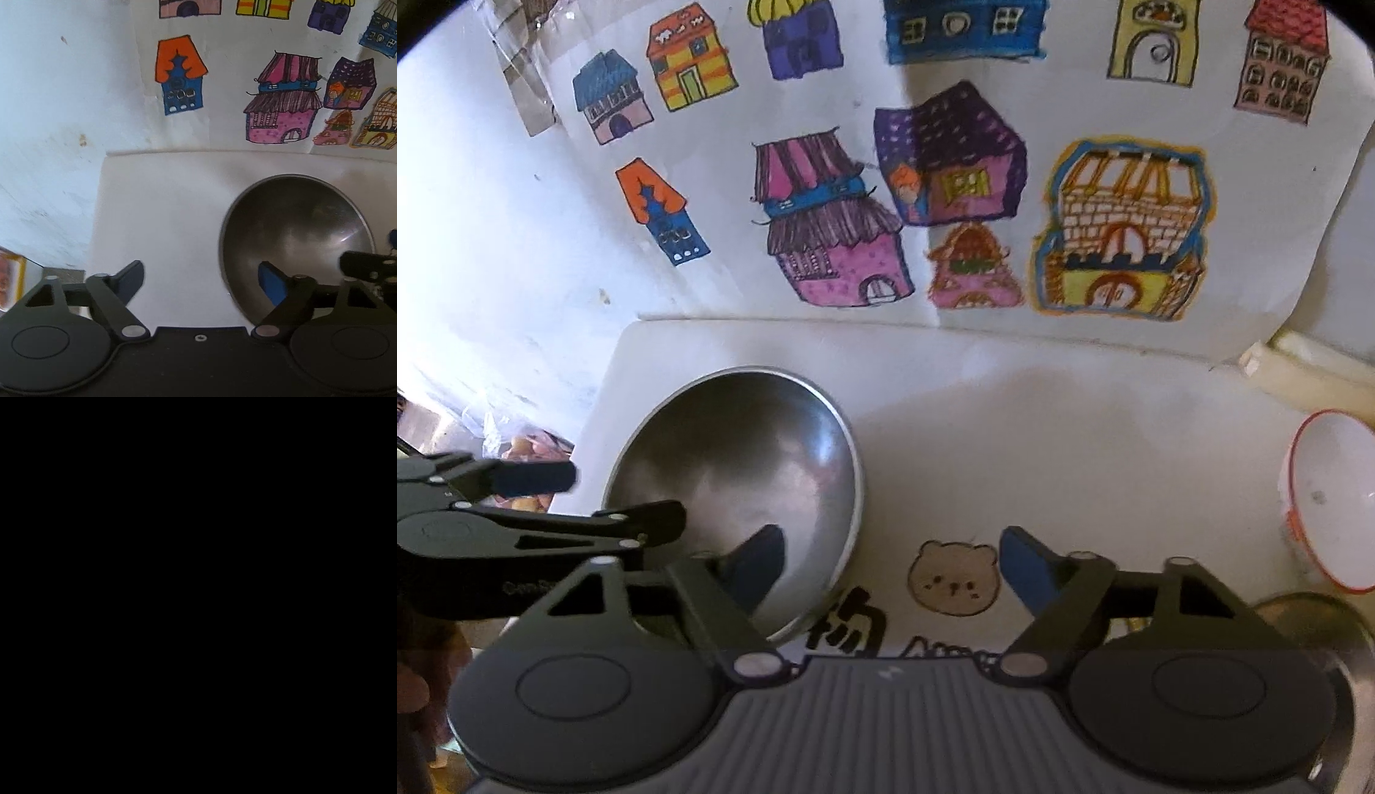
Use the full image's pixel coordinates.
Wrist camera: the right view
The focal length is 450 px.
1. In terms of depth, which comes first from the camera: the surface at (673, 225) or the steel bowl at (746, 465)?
The steel bowl at (746, 465)
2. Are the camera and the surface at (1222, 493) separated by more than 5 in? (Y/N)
Y
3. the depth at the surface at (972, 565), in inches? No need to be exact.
8 in
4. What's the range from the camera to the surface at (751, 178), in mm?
196 mm
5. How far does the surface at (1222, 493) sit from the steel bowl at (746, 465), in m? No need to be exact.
0.23 m
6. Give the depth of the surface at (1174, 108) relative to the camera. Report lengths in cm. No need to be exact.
11 cm
